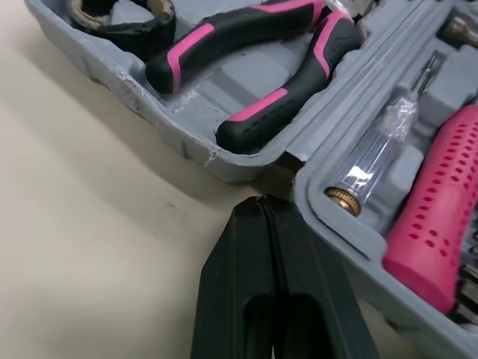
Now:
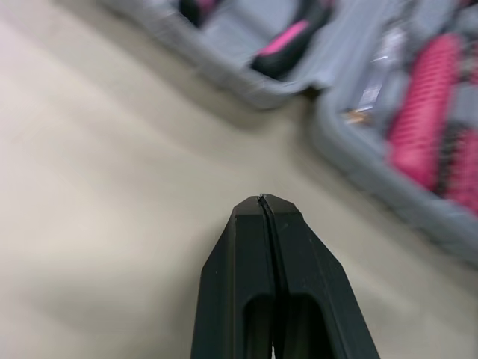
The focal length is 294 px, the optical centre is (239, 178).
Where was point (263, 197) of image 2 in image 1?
on the gripper
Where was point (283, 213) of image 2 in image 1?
on the gripper
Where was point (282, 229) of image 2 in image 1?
on the gripper
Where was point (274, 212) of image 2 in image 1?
on the gripper
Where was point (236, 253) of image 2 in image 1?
on the gripper
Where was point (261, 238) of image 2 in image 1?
on the gripper
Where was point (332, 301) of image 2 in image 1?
on the gripper
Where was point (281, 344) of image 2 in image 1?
on the gripper
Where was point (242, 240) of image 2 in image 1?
on the gripper
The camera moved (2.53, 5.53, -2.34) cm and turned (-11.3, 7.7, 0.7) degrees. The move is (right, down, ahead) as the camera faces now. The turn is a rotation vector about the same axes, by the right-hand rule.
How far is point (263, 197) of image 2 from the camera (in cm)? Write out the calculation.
In image 1: it moves with the camera, so can't triangulate
Depth ~ 8.6 cm
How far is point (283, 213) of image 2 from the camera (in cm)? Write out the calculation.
In image 1: it moves with the camera, so can't triangulate
Depth ~ 7.3 cm
